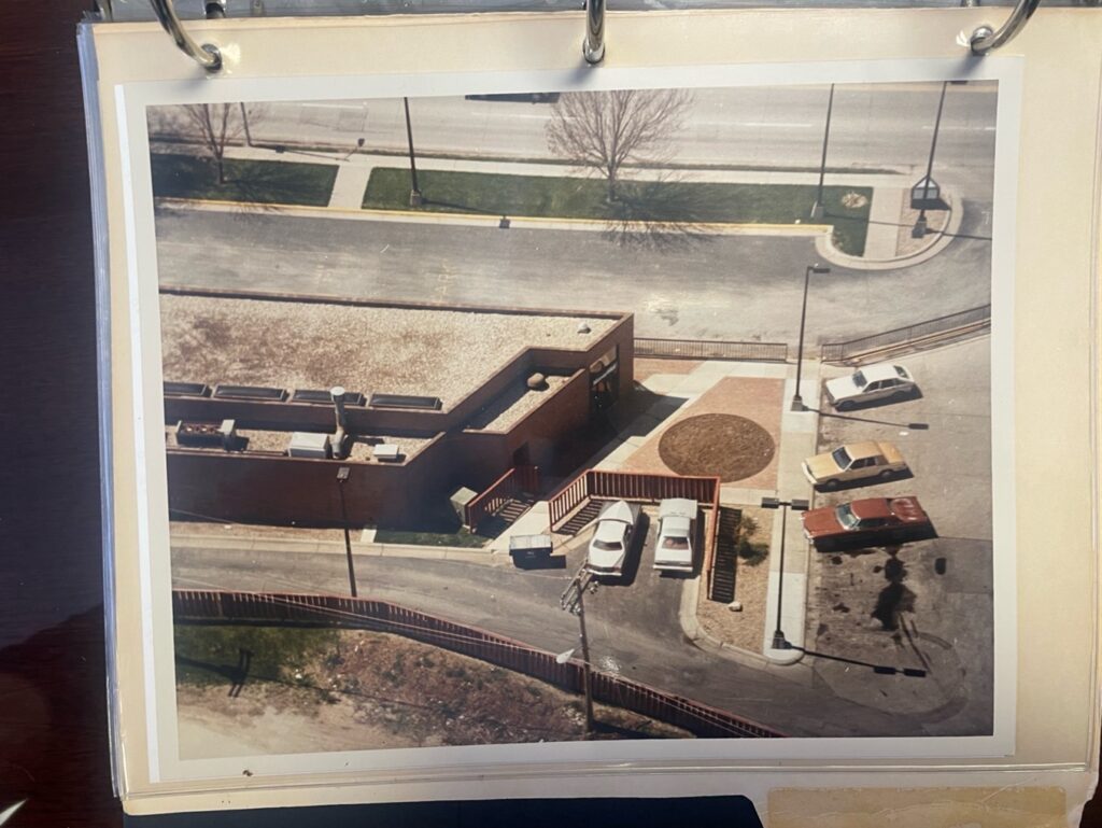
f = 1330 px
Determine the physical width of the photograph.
About 242 millimetres.
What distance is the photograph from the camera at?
About 390 millimetres.
